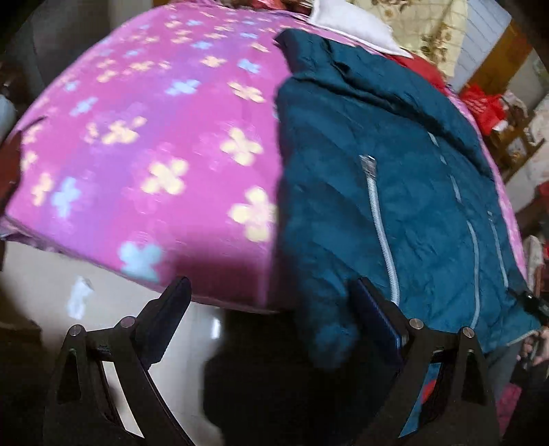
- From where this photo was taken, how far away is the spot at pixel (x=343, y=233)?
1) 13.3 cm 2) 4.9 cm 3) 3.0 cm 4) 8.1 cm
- 1
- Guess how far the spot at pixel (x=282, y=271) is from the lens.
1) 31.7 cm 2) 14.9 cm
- 2
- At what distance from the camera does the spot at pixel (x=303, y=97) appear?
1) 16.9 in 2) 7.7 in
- 2
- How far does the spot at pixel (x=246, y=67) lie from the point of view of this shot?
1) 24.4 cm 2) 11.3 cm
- 1
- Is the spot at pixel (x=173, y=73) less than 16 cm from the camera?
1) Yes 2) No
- 2
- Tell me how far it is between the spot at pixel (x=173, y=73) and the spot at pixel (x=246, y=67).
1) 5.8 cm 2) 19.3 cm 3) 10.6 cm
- 3
